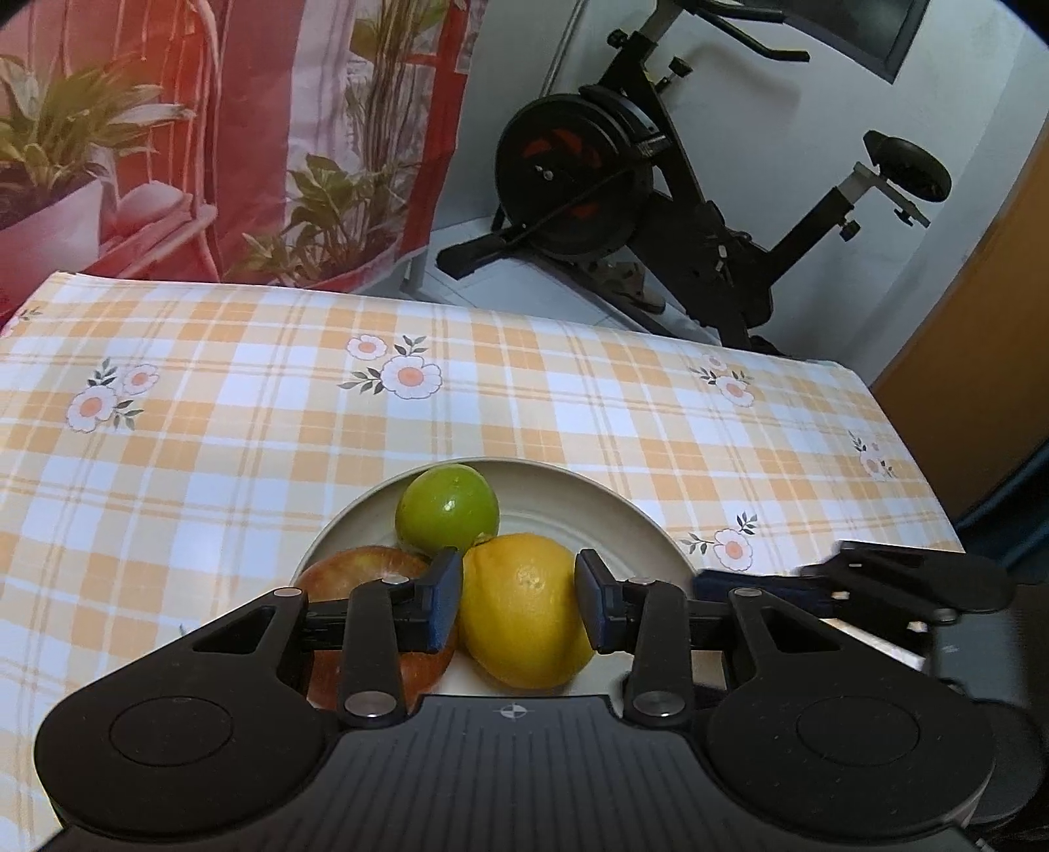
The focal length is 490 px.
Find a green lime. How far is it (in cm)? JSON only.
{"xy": [448, 508], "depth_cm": 19.2}
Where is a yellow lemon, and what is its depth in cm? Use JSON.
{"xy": [522, 613], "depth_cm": 15.8}
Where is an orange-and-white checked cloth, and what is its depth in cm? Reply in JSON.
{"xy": [263, 394], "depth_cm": 26.2}
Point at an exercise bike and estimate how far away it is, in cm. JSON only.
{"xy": [686, 191], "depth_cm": 97.5}
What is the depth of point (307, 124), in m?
0.49
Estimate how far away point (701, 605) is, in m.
0.10
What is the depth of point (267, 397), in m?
0.26
